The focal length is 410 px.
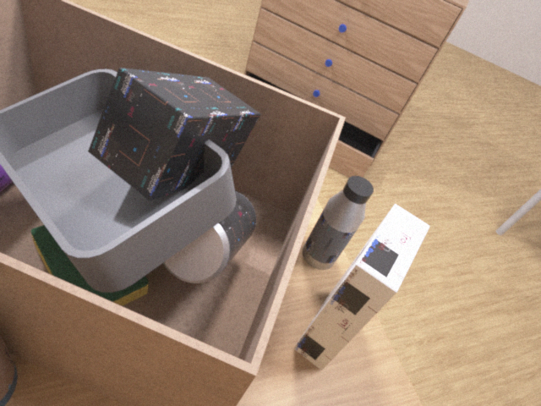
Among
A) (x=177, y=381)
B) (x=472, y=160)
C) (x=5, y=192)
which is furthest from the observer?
(x=472, y=160)

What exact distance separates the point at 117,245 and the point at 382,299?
0.203 meters

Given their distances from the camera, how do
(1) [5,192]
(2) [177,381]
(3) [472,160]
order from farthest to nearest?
(3) [472,160], (1) [5,192], (2) [177,381]

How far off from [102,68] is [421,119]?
1.886m

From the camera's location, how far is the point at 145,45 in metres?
0.460

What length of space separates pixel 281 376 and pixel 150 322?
0.218 meters

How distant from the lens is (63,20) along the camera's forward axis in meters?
0.472

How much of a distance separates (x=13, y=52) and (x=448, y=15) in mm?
1222

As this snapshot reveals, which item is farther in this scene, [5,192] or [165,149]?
[5,192]

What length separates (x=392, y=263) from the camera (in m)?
0.330

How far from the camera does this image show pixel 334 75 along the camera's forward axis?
1.543 m

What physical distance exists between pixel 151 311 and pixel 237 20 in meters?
2.185

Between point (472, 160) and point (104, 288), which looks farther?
point (472, 160)

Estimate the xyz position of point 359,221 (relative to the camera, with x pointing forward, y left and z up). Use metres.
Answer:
(0.455, -0.099, -0.020)

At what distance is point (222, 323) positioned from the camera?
0.433 m

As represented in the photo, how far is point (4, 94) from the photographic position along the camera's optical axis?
507mm

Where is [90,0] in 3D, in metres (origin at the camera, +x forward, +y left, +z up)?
(2.015, 0.887, 0.995)

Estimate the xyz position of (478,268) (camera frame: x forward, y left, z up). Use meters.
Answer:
(1.481, -0.753, -0.237)

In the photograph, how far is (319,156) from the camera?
487 mm

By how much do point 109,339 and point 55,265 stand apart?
0.169m

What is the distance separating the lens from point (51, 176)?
0.378 meters

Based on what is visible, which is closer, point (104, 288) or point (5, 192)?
point (104, 288)

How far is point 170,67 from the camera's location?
1.538 ft
